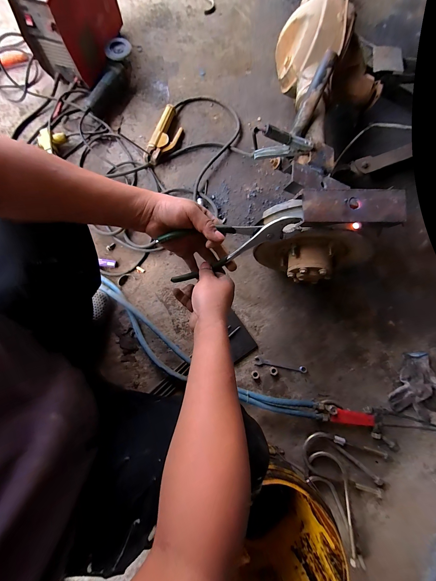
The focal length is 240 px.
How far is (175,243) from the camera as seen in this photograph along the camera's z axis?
0.398 meters

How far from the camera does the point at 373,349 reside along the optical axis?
28.39 inches

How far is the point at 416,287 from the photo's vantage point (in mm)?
756

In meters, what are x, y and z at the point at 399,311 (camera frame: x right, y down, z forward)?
(0.571, 0.065, 0.744)

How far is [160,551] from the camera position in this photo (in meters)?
0.215

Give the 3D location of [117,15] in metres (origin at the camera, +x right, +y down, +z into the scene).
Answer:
(-0.370, -1.014, 0.864)

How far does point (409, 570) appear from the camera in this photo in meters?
0.596

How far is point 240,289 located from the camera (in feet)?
2.471

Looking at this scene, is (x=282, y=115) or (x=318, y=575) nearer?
(x=318, y=575)

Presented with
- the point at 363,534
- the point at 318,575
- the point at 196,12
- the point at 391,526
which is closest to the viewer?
the point at 318,575

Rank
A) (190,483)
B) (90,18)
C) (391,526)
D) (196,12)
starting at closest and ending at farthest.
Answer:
(190,483)
(391,526)
(90,18)
(196,12)

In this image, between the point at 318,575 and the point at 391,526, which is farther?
the point at 391,526

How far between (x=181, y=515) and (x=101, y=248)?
743mm

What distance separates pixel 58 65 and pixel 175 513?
4.164 ft

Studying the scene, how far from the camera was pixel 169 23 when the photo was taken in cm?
95.4

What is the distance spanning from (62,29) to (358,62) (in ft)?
3.140

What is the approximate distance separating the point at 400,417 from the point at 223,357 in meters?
0.665

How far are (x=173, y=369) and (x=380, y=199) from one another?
64.4 centimetres

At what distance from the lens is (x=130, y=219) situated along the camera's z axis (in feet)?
1.180

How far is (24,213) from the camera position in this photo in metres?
0.314

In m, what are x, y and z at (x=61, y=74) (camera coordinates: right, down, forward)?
(-0.566, -0.777, 0.844)

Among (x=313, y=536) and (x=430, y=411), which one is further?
(x=430, y=411)

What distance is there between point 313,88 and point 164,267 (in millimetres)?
639
